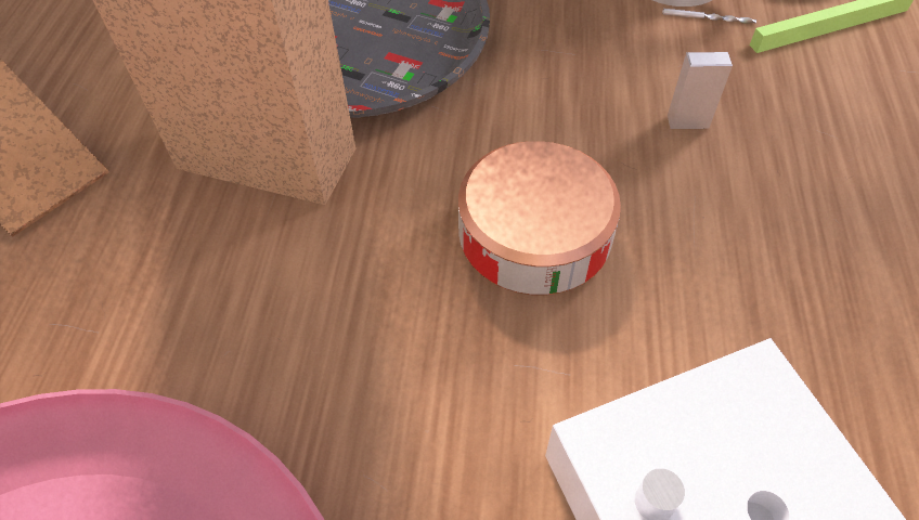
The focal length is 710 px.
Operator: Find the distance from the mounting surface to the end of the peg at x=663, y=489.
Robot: 1.6 centimeters
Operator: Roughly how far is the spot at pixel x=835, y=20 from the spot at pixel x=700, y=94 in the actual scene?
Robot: 14.9 centimeters
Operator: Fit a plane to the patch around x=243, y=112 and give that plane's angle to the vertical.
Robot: 0 deg
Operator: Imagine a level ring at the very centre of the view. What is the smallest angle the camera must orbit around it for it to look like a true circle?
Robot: 35 deg
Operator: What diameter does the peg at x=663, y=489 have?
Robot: 1.6 centimeters
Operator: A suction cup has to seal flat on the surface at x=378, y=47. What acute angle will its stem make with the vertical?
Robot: 0 deg
